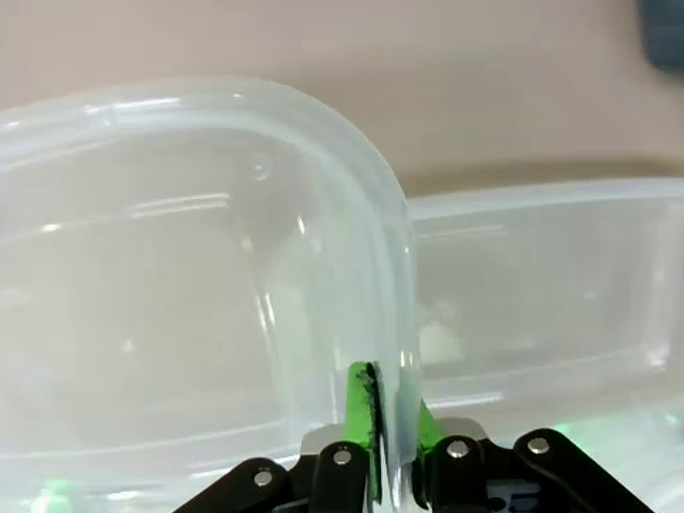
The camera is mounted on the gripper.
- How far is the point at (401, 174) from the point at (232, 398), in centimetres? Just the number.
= 20.0
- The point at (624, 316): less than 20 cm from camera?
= No.
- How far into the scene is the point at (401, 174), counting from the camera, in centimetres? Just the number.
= 33.2
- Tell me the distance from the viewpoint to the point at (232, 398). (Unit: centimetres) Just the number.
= 36.2
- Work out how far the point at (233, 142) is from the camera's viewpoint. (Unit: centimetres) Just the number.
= 31.0
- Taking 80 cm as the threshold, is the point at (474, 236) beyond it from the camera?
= No.
